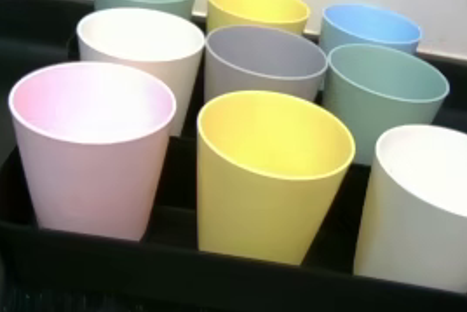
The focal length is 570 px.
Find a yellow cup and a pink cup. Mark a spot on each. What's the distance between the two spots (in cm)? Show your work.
Yellow cup: at (276, 147), depth: about 32.2 cm
Pink cup: at (94, 110), depth: about 31.6 cm
Offset in the image plane: about 10.4 cm
Depth offset = 32.2 - 31.6 = 0.6 cm
Total distance = sqrt(offset in the image plane^2 + depth offset^2) = sqrt(10.4^2 + 0.6^2) = 10.4 cm
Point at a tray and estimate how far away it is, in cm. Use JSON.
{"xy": [155, 269], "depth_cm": 27.5}
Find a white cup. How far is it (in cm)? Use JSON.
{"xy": [434, 180], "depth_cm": 31.0}
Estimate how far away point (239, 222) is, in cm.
27.3
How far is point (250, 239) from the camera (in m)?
0.28
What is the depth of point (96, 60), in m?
0.33
